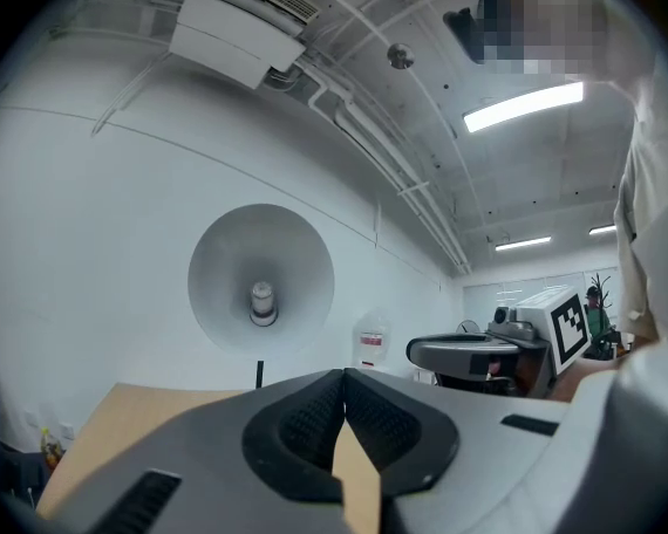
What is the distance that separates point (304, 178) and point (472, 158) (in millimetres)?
2760

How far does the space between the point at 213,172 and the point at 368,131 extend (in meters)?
1.343

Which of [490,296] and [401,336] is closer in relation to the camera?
[401,336]

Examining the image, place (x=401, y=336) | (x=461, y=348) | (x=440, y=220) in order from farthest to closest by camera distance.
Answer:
(x=440, y=220) → (x=401, y=336) → (x=461, y=348)

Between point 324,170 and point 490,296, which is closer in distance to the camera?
point 324,170

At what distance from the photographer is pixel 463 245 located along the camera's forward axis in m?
3.756

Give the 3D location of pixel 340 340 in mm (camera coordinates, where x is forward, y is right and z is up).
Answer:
(1410, 53, -617)

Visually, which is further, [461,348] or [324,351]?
[324,351]

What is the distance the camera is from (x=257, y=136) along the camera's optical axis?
119.7 cm

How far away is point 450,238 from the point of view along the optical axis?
272.8 cm

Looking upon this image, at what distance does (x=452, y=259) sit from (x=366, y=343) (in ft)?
10.376

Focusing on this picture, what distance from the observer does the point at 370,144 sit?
1447mm

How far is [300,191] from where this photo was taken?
55.19 inches

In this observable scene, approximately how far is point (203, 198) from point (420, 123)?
8.403 feet

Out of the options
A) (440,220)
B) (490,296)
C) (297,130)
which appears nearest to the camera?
(297,130)

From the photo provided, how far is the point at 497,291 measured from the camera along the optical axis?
139.47 inches

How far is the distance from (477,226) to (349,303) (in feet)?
13.100

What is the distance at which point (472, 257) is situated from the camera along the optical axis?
4224 millimetres

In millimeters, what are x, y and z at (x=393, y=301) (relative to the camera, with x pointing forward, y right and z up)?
(2064, 724, -420)

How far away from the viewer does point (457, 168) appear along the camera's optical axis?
247.5 centimetres

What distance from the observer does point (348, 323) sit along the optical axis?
150.4 centimetres

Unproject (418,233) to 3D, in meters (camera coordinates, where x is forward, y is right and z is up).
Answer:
(3.043, 1.557, 0.629)

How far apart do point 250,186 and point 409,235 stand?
2422 millimetres
